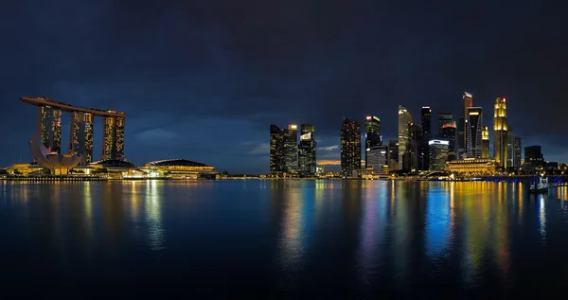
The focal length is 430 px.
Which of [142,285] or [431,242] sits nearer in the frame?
[142,285]

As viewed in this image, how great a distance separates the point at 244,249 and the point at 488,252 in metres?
10.8

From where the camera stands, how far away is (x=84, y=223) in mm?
27109

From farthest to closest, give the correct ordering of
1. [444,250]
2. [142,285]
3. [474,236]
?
[474,236] > [444,250] > [142,285]

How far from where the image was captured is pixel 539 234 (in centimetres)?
2458

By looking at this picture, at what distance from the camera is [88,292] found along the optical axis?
12.6m

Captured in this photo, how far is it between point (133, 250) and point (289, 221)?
12.2m

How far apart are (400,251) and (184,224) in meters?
14.6

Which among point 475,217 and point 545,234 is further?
point 475,217

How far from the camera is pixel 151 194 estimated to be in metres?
63.7

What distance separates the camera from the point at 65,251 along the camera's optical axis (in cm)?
1870

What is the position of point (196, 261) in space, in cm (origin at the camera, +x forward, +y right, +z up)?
(1673, -344, -438)

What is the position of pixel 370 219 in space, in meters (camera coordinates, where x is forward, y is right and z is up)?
(30.98, 6.29, -5.02)

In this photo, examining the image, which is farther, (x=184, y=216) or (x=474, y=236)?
(x=184, y=216)

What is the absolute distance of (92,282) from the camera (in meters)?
13.7

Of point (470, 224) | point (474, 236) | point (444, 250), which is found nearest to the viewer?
point (444, 250)

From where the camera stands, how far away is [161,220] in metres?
29.2

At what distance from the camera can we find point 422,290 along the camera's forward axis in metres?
12.8

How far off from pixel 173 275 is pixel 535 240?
18604 mm

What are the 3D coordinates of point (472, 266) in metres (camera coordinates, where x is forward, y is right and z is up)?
(15.93, 7.05, -4.35)

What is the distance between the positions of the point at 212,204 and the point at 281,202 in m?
7.48

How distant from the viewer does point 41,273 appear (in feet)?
48.8

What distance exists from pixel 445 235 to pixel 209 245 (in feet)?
41.8
